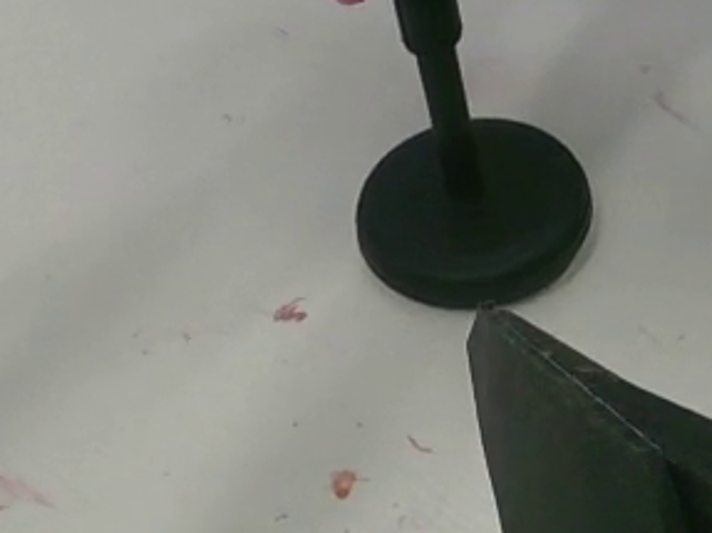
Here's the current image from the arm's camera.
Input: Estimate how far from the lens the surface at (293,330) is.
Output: roughly 17.8 in
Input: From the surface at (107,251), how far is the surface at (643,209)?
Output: roughly 10.5 in
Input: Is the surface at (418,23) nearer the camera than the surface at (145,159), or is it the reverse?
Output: the surface at (418,23)
